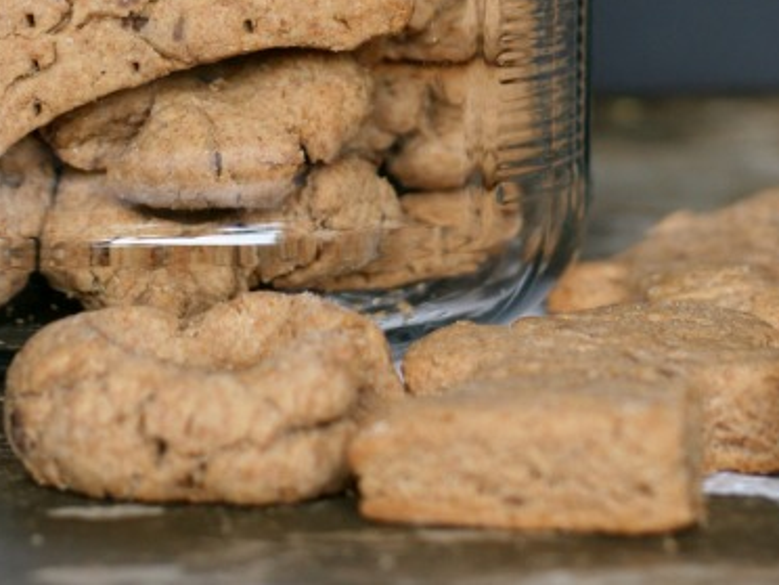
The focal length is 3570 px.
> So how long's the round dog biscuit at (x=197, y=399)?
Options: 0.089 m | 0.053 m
0.053 m
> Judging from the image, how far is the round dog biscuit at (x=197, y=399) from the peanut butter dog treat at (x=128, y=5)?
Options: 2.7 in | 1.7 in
2.7 in
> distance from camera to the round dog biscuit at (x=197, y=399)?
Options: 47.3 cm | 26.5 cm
47.3 cm
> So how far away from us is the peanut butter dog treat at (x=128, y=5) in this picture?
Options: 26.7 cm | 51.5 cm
51.5 cm
